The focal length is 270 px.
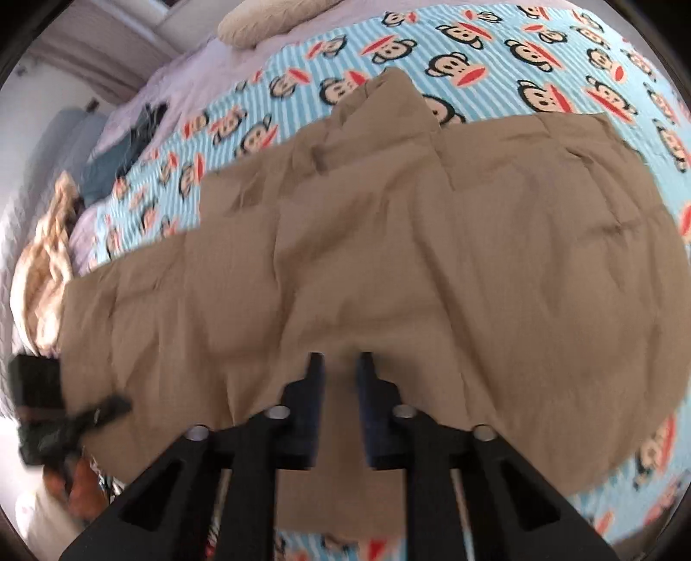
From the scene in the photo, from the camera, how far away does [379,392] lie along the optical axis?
3.60 inches

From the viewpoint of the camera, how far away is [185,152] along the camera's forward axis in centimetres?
35.9

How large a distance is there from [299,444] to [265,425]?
0.012 m

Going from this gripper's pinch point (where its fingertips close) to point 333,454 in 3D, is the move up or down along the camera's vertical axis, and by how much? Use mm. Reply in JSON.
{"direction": "down", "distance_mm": 41}

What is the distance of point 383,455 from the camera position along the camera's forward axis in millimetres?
67

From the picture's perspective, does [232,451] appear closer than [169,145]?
Yes

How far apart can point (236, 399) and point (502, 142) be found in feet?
0.733

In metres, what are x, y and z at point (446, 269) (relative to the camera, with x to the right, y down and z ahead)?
(0.049, -0.010, 0.118)

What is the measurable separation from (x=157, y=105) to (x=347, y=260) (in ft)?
2.976

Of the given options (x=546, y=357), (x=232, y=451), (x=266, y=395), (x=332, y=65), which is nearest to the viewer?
(x=232, y=451)

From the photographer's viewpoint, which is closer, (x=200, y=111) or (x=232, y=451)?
(x=232, y=451)

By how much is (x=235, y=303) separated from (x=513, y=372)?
0.504 feet

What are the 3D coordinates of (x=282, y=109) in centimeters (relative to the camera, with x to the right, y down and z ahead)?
(-8.0, -24.1, 28.6)

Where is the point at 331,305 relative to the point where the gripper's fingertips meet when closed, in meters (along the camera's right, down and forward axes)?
(-0.007, -0.030, 0.002)

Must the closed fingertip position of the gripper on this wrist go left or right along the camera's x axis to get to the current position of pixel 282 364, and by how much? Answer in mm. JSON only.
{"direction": "left", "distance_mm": 34}

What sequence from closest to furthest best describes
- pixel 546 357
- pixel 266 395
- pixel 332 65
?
1. pixel 546 357
2. pixel 266 395
3. pixel 332 65

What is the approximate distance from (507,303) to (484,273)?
18mm

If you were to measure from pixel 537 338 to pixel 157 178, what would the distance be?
22.78 inches

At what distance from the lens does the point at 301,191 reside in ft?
0.495

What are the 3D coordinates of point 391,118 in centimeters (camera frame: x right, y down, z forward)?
(3.7, -13.0, 16.7)

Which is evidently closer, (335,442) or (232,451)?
(232,451)

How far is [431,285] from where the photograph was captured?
12.1cm

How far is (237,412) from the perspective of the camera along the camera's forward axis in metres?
0.139

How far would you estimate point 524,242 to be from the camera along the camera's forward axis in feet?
0.353

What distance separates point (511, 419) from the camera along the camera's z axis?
0.097m

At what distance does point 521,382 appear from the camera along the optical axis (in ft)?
0.323

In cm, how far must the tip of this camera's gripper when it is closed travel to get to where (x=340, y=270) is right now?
4.7
